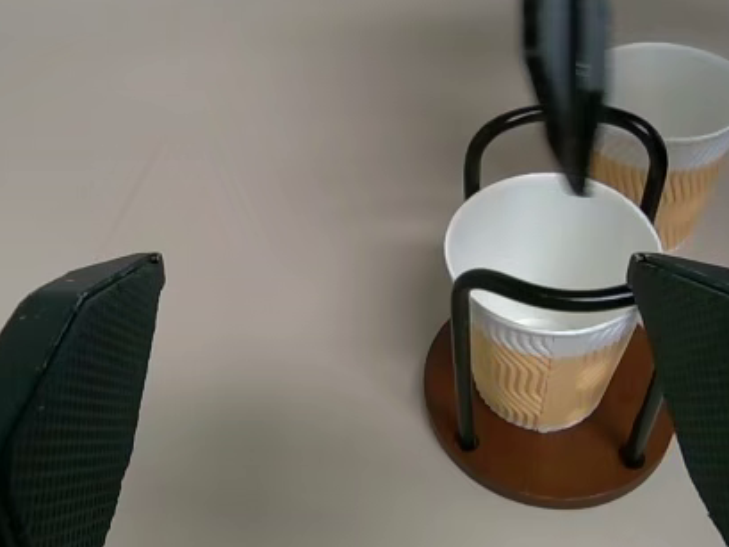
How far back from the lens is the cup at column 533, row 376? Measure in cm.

Estimated at 25.3cm.

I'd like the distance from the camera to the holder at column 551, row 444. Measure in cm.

Approximately 28.9cm.

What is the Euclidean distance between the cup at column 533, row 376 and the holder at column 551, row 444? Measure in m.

roughly 0.051m

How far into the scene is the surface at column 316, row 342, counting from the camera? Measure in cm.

34.0cm.

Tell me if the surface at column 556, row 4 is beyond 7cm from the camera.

yes

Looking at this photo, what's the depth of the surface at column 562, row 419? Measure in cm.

Close to 28.3cm.

